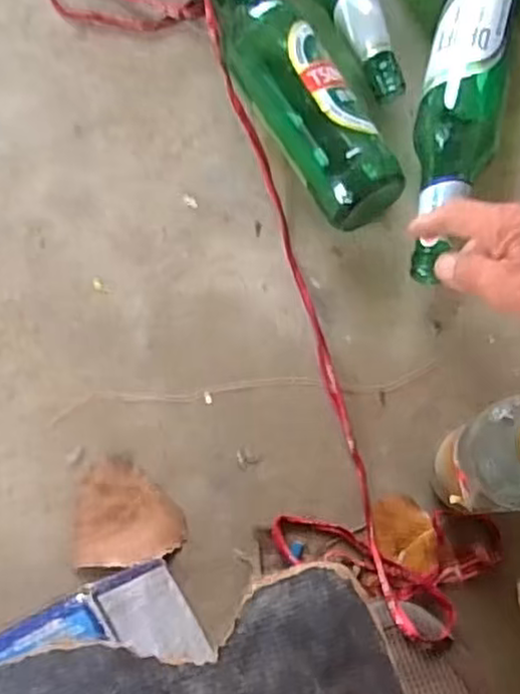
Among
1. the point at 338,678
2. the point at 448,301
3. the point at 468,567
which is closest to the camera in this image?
the point at 338,678

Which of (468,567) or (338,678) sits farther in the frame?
(468,567)

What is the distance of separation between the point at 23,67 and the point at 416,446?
42.5 cm

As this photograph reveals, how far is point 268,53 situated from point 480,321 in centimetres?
25.6

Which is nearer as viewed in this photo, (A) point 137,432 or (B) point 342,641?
(B) point 342,641

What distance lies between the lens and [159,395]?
0.57m

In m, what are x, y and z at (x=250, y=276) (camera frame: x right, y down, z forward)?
(-0.004, -0.052, 0.594)

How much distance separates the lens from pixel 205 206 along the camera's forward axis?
2.004ft

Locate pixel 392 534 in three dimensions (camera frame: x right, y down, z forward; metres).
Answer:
(0.103, 0.147, 0.535)

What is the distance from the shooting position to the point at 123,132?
0.63 m

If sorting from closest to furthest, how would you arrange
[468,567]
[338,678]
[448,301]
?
[338,678], [468,567], [448,301]

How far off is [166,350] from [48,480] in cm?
13.3

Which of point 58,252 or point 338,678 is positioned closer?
point 338,678

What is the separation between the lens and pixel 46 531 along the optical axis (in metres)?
0.55

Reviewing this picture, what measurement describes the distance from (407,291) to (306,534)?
0.21 meters

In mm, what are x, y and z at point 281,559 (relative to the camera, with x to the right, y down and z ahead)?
(16, 163, 530)

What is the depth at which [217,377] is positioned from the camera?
1.890 ft

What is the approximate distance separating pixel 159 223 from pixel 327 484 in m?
0.24

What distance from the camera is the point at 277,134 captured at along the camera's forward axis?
0.59 meters

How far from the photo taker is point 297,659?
0.31 meters

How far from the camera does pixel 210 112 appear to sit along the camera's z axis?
2.062 ft

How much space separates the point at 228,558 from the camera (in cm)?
53.8

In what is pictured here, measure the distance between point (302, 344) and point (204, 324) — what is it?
0.08m
